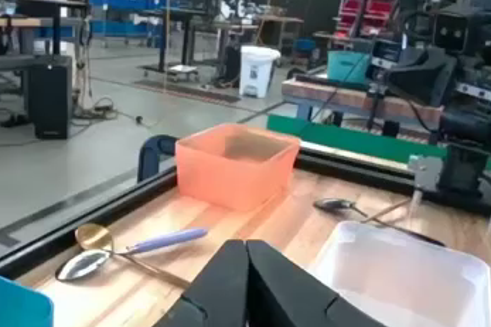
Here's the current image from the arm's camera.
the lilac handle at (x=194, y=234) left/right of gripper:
left
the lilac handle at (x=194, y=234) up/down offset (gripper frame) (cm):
16.7 down
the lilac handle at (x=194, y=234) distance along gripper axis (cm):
35.2
